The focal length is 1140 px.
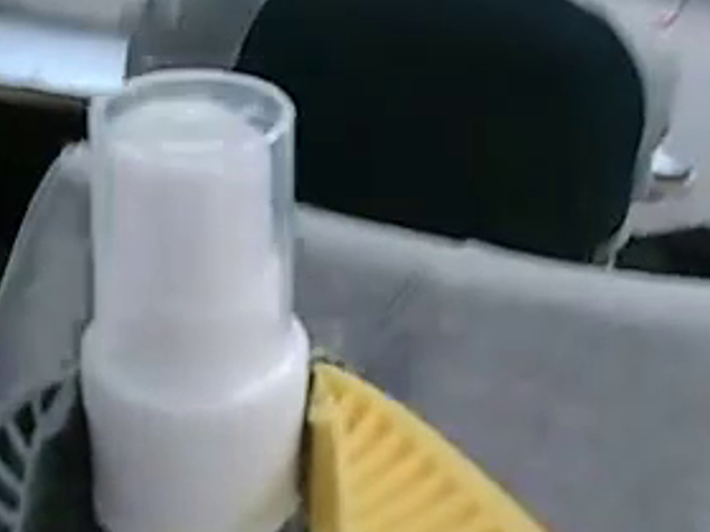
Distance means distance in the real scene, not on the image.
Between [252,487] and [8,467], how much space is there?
2.5 centimetres

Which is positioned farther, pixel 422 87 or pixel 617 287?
pixel 422 87

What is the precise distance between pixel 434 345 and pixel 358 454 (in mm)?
386

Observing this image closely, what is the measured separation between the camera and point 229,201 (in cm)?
10.4

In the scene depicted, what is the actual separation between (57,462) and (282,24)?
702mm

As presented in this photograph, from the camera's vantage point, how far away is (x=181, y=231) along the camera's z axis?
105 mm

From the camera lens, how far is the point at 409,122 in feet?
2.549

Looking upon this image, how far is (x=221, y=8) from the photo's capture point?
824 millimetres

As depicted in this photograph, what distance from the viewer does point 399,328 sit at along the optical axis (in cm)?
49.0

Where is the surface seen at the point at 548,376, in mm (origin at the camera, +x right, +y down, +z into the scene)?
(80, 45, 496)

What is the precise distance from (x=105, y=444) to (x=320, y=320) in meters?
0.378

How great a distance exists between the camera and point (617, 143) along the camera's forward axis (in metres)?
0.798

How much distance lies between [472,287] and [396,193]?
1.015ft

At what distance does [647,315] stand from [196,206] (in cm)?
41.2

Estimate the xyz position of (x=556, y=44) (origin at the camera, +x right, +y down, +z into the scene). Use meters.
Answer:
(0.134, -0.148, 0.772)

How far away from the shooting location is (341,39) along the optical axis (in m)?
0.773

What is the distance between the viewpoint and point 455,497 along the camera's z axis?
10.2 cm

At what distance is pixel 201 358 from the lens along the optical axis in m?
0.110

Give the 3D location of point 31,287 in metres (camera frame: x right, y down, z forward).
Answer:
(-0.146, 0.010, 0.509)

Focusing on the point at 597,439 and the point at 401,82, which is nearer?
the point at 597,439

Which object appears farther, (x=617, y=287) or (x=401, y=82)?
(x=401, y=82)
